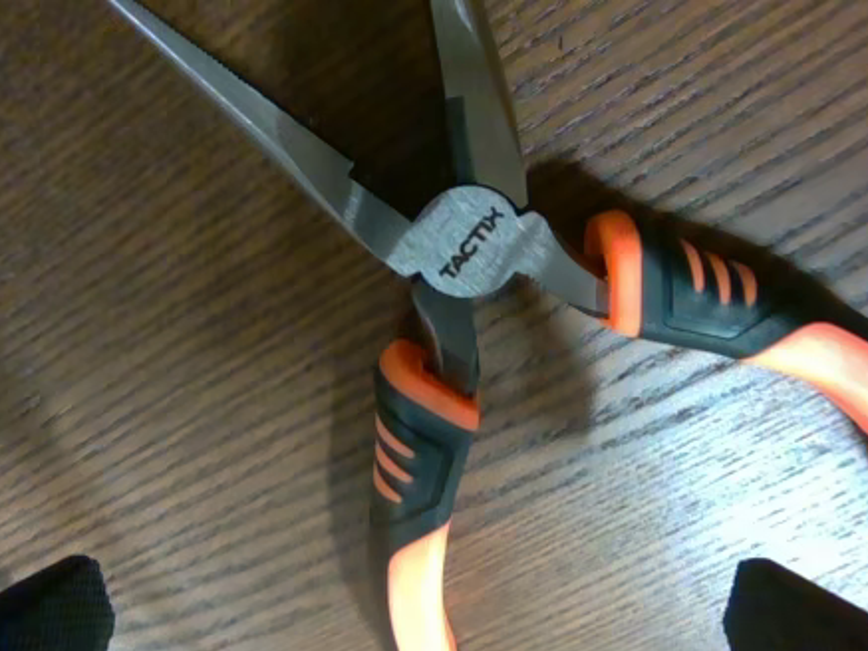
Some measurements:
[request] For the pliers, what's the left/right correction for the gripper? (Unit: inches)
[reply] It's 1.5 inches to the right.
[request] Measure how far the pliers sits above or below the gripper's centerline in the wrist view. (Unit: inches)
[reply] 1.6 inches up.
